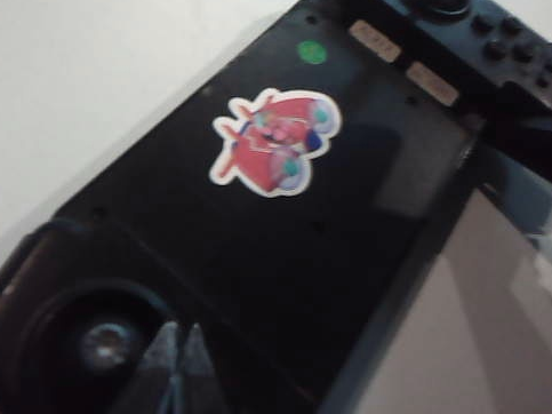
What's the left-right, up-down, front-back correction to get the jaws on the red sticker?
I'd say 2cm to the right, 0cm up and 8cm forward.
